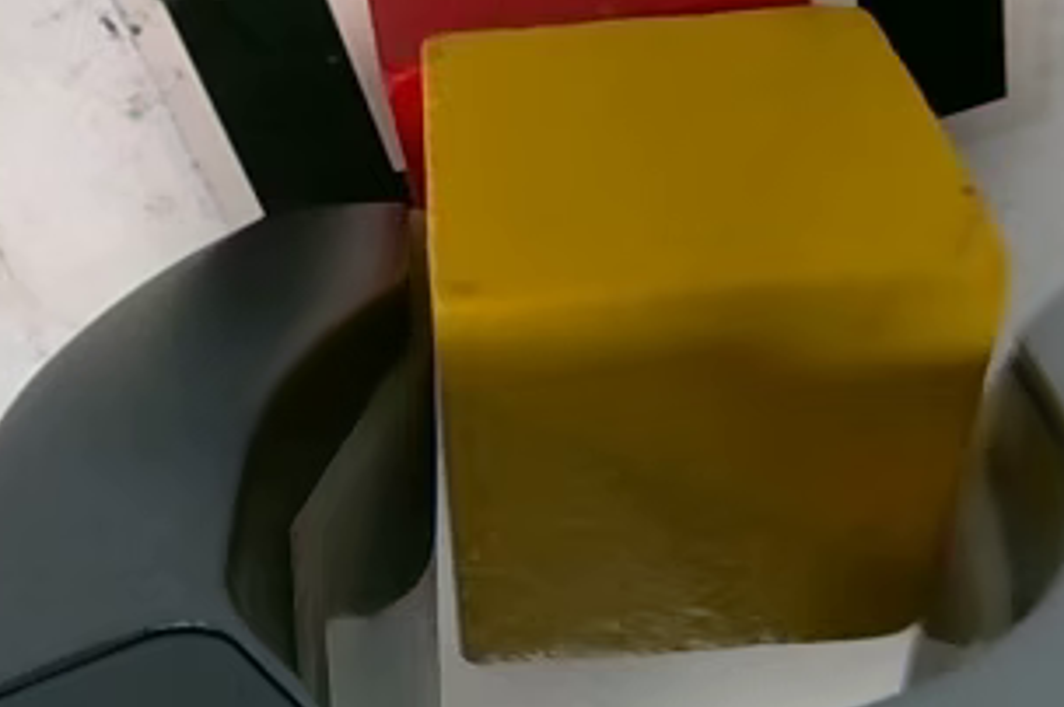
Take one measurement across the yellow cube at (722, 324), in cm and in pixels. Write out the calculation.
Real size ≈ 5.1 cm
Edges: (699, 17), (747, 645)
Size in pixels = √((747 - 699)² + (645 - 17)²) = 630 px
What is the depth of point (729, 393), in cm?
9.4
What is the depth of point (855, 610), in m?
0.11
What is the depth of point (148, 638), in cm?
7.5
